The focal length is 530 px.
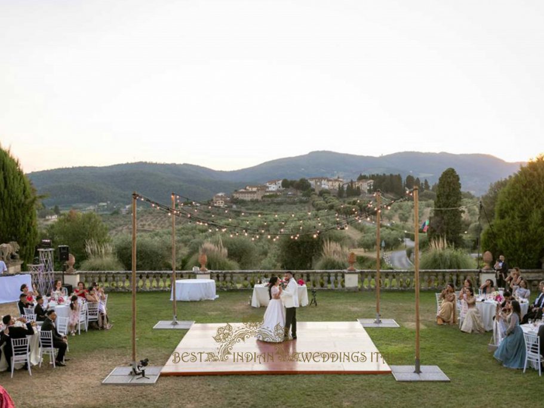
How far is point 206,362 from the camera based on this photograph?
1072 centimetres

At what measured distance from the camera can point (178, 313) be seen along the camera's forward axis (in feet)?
52.2

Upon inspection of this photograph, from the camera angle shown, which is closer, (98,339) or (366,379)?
(366,379)

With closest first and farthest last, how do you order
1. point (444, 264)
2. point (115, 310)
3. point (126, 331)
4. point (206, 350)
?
point (206, 350)
point (126, 331)
point (115, 310)
point (444, 264)

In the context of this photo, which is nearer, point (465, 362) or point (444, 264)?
point (465, 362)

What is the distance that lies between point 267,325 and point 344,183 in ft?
218

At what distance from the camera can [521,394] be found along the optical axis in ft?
28.8

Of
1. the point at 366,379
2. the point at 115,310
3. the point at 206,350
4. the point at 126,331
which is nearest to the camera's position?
the point at 366,379

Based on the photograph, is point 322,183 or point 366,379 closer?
point 366,379

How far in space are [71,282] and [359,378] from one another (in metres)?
13.7

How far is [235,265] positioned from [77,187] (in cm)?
4342

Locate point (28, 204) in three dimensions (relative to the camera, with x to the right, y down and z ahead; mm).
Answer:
(-11059, 2, 23968)

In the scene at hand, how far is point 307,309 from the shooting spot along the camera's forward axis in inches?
643

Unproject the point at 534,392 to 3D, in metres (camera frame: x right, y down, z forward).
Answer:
(4.47, 3.20, 8.89)

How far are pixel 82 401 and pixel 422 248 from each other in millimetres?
23941

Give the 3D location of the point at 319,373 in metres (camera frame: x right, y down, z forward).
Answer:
(0.91, 3.23, 9.99)

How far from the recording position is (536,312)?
1151 cm

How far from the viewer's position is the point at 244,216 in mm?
41148

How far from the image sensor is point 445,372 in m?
10.0

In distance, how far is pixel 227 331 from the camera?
13.0m

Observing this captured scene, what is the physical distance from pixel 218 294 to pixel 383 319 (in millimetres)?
7150

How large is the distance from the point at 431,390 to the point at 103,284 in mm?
14859

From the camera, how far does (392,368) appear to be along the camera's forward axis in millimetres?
10188
